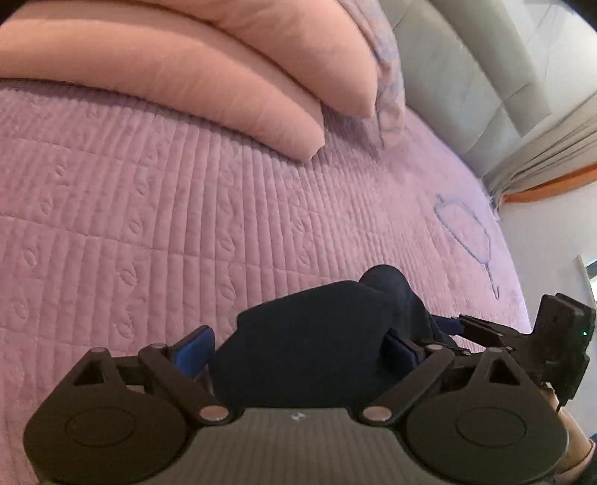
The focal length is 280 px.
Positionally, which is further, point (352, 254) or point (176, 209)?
point (352, 254)

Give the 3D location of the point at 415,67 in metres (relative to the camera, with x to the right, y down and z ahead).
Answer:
(0.363, -0.602, 0.627)

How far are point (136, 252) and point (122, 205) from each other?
3.4 centimetres

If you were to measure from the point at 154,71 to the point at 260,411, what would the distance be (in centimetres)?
23.7

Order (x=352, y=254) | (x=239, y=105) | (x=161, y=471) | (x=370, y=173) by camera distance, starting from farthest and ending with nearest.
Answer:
(x=370, y=173), (x=352, y=254), (x=239, y=105), (x=161, y=471)

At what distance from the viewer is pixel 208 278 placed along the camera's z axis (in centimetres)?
16.4

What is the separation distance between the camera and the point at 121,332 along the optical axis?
120 millimetres

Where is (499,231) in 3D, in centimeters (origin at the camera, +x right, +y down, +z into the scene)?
(85.2, -15.3, 93.9)

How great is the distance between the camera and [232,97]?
7.41 inches

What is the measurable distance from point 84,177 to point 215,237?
100 mm

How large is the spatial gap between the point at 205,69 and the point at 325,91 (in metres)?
0.111

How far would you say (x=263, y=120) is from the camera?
212 mm

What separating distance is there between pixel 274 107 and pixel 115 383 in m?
0.225

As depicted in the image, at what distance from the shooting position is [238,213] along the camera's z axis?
0.200m

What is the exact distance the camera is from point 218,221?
18.7 cm

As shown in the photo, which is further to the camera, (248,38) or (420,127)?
(420,127)

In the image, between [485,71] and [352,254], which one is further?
[485,71]

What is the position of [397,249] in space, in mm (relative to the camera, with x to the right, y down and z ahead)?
(123, -23, 320)

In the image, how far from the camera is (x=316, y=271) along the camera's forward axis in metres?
0.222

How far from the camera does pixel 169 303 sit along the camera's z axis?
14.3cm

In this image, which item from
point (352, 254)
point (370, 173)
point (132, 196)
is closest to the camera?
point (132, 196)

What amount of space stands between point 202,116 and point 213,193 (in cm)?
8.1

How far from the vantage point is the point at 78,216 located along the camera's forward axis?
0.125 metres
